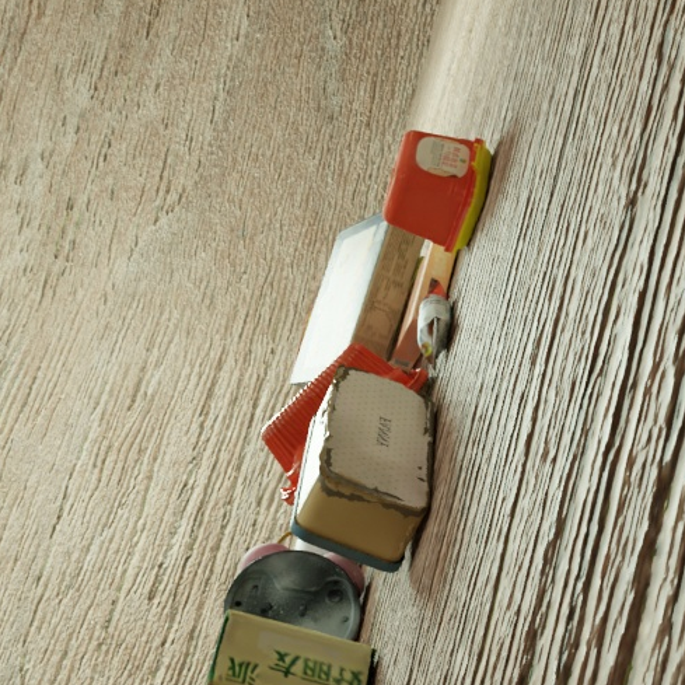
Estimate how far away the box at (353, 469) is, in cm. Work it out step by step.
Edges: (398, 382), (339, 555)
Actual size: about 13.3 cm
Size in the image = sqrt((398 - 339)^2 + (555 - 382)^2) = 183 px
Focal length: about 1290 px
Distance from the camera = focal length * actual size / size in the image = 1290 * 13.3 / 183 = 93.8 cm
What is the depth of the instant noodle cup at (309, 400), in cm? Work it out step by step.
Edges: (284, 500), (427, 372)
Actual size: about 17.0 cm
Size in the image = sqrt((427 - 284)^2 + (500 - 372)^2) = 192 px
Distance from the camera = focal length * actual size / size in the image = 1290 * 17.0 / 192 = 114.2 cm
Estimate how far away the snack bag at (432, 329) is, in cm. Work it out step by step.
Edges: (439, 282), (427, 368)
Actual size: about 7.2 cm
Size in the image = sqrt((439 - 427)^2 + (368 - 282)^2) = 87 px
Distance from the camera = focal length * actual size / size in the image = 1290 * 7.2 / 87 = 106.8 cm
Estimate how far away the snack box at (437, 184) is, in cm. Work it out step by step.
Edges: (478, 139), (447, 251)
Actual size: about 10.0 cm
Size in the image = sqrt((478 - 447)^2 + (251 - 139)^2) = 116 px
Distance from the camera = focal length * actual size / size in the image = 1290 * 10.0 / 116 = 111.2 cm
